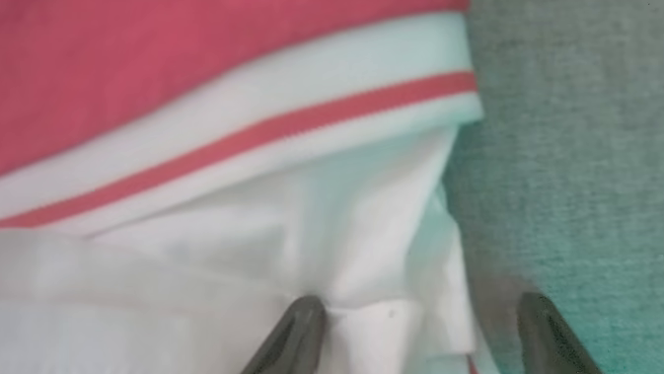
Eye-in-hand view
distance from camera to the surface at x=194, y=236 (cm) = 10
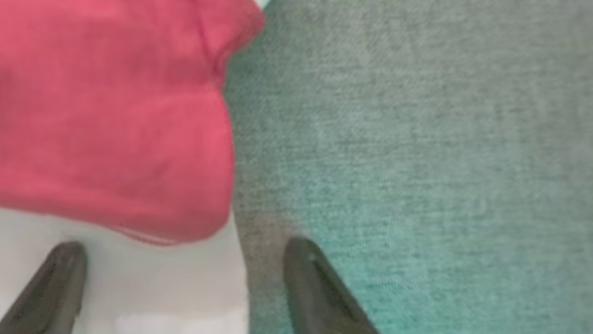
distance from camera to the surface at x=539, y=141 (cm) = 12
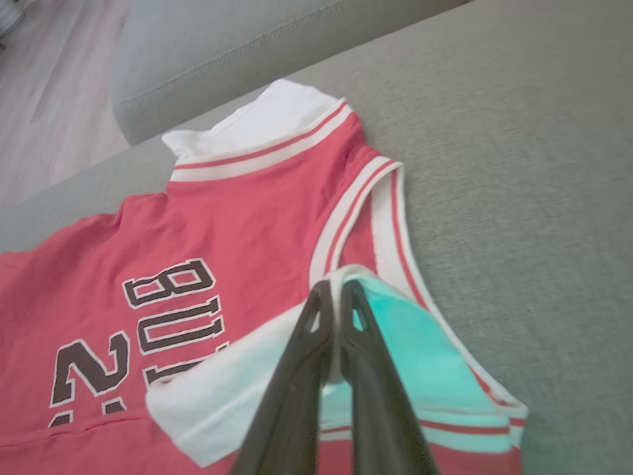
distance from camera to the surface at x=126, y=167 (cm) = 36
